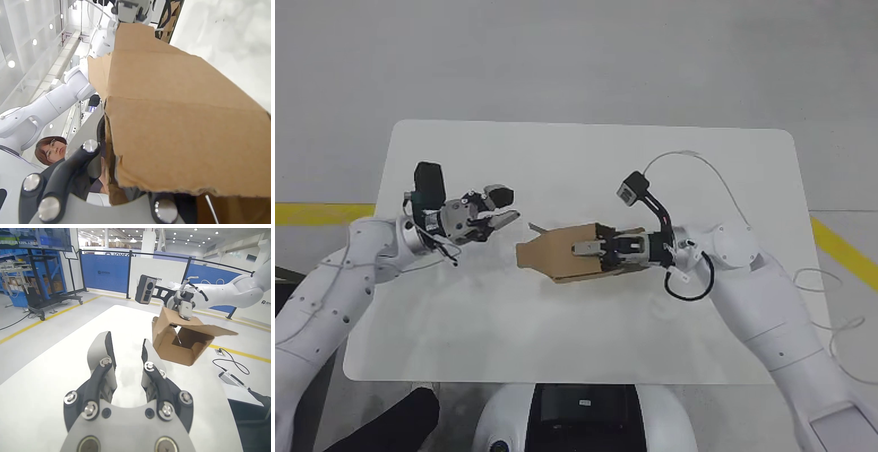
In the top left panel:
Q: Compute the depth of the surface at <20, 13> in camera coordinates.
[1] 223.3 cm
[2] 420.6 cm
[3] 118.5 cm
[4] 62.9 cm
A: [2]
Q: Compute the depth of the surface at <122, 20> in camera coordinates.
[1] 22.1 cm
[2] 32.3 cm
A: [1]
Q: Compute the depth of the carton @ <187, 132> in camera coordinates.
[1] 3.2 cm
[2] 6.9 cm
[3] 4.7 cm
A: [2]
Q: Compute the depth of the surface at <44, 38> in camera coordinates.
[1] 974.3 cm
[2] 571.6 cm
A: [2]
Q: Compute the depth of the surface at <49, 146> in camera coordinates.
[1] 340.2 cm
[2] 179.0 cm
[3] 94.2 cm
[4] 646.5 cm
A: [3]
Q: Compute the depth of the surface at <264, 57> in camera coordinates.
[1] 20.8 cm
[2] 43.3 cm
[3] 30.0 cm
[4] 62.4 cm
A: [1]
